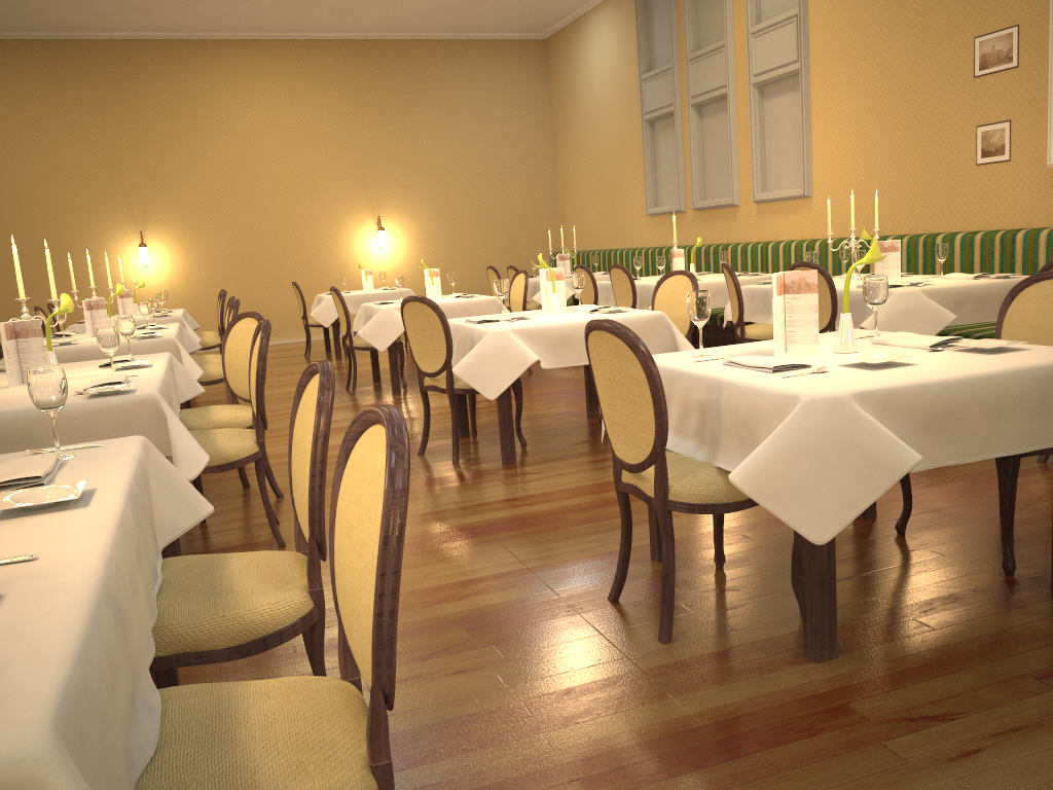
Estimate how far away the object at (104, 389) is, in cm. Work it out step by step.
Edges: (82, 390), (131, 387)
True size ~ 18.2 cm
Size in the image = sqrt((131 - 82)**2 + (390 - 387)**2) = 49 px
Focal length ~ 910 px
Distance from the camera = focal length * true size / size in the image = 910 * 18.2 / 49 = 338.0 cm
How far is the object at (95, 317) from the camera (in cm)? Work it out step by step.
Edges: (89, 298), (94, 338)
True size ~ 29.3 cm
Size in the image = sqrt((94 - 89)**2 + (338 - 298)**2) = 40 px
Distance from the camera = focal length * true size / size in the image = 910 * 29.3 / 40 = 666.6 cm
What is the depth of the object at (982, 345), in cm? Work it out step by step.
Edges: (950, 344), (1029, 344)
True size ~ 24.2 cm
Size in the image = 1029 - 950 = 79 px
Distance from the camera = focal length * true size / size in the image = 910 * 24.2 / 79 = 278.8 cm
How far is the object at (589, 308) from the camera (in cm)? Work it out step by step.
Edges: (569, 307), (615, 309)
True size ~ 28.0 cm
Size in the image = sqrt((615 - 569)**2 + (309 - 307)**2) = 46 px
Distance from the camera = focal length * true size / size in the image = 910 * 28.0 / 46 = 553.9 cm
